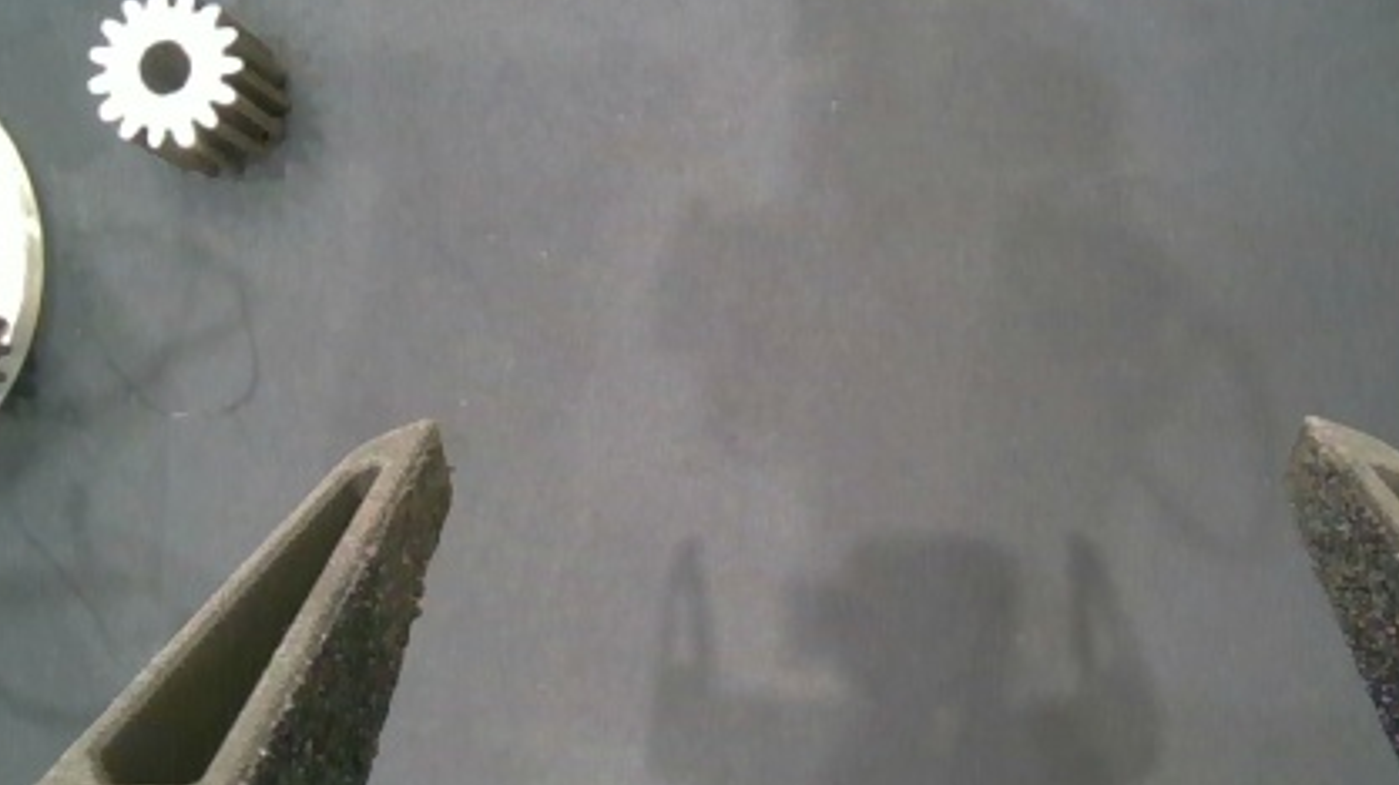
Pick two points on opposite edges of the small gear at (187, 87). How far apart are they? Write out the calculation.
Physical size: about 4.0 cm
Opposite edges: (155, 153), (224, 15)
Size in the image = sqrt((224 - 155)^2 + (153 - 15)^2) = 154 px
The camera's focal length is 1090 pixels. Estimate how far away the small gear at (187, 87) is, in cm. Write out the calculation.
Depth = focal length * physical size / size in the image = 1090 * 4.0 / 154 = 28.3 cm
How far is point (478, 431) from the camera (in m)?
0.300
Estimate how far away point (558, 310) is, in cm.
29.9
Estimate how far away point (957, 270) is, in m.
0.290
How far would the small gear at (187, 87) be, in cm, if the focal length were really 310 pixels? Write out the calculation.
Depth = focal length * physical size / size in the image = 310 * 4.0 / 154 = 8.1 cm
